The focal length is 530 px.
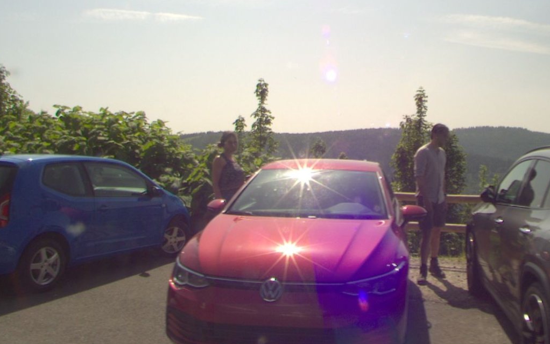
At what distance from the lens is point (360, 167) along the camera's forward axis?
5.14 meters

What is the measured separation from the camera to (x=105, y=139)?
11301 millimetres

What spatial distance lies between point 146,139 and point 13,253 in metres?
5.69

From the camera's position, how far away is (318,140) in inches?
616

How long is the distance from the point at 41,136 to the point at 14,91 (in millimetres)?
9382

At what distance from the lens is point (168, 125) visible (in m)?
11.4

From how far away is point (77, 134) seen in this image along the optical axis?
11.8 m

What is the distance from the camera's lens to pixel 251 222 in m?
4.37

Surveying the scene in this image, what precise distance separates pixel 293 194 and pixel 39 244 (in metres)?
2.83

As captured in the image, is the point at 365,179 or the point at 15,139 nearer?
the point at 365,179

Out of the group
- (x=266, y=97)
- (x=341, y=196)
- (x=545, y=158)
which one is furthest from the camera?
(x=266, y=97)

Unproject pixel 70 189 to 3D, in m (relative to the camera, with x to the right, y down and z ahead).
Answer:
(-2.47, 0.20, 6.87)

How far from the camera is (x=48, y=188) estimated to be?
624 centimetres

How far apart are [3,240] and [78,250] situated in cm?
88

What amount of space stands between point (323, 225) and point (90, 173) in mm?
3920

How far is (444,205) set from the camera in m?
6.49

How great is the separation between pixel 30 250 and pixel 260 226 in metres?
3.07

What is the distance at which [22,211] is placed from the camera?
19.6 ft

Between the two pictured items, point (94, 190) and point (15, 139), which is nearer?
point (94, 190)

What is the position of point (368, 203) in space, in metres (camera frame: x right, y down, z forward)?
(1.01, 0.32, 5.59)

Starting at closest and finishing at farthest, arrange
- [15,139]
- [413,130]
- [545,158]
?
[545,158], [15,139], [413,130]

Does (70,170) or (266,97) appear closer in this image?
(70,170)

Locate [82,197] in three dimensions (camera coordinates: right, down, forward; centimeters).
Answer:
(-226, 29, 665)
